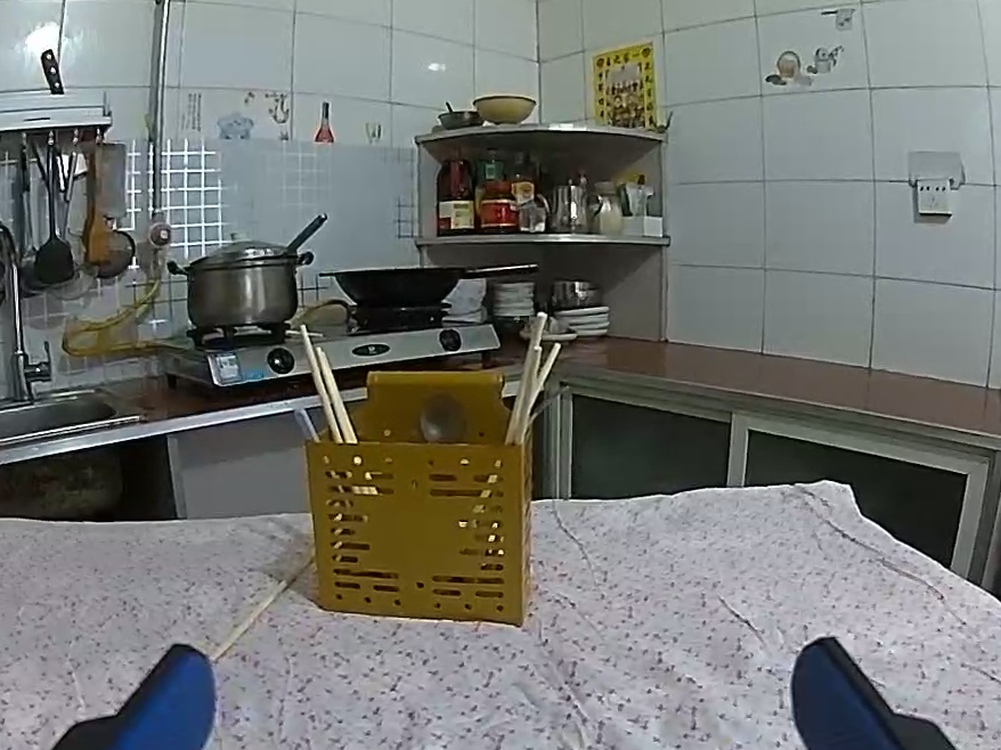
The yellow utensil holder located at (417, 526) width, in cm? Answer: Approximately 15.6 centimeters.
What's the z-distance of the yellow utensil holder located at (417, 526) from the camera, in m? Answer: Its depth is about 0.479 meters.
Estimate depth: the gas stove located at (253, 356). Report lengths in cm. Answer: Estimated at 127.3 centimeters.
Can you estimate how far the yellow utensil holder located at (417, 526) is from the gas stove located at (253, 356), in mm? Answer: Close to 919 millimeters.
